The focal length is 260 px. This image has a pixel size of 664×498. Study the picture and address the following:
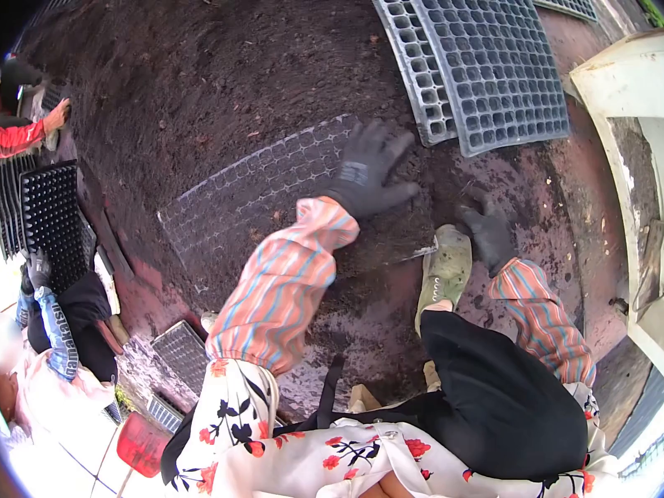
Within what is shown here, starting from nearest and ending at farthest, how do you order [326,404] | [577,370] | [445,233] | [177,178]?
[577,370], [326,404], [445,233], [177,178]

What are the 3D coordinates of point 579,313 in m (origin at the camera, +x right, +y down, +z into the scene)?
(0.663, 0.172, 0.432)

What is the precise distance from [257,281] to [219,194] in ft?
0.800

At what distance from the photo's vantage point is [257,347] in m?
0.244

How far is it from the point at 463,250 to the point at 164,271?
2.318 feet

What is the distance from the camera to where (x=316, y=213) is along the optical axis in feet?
0.984

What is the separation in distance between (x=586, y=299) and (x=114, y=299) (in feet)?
4.877

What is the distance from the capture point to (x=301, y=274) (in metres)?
0.310

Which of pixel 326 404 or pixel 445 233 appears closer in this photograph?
pixel 326 404

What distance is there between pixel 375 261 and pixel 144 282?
681 mm

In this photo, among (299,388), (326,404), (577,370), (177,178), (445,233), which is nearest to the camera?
(577,370)

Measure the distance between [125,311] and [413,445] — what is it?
98.2 centimetres

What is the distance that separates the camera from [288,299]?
0.941 ft

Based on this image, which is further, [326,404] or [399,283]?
[399,283]

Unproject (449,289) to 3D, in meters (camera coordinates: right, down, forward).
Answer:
(0.203, 0.070, 0.410)

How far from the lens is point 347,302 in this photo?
52.2cm

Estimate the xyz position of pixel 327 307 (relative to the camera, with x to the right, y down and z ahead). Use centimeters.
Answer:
(-0.9, 12.3, 53.6)

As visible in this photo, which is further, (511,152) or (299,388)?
(299,388)

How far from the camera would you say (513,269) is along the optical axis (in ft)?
0.922

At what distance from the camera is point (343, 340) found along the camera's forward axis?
0.566m

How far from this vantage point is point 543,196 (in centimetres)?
38.1

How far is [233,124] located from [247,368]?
377 mm

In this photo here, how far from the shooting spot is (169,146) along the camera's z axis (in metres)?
0.432
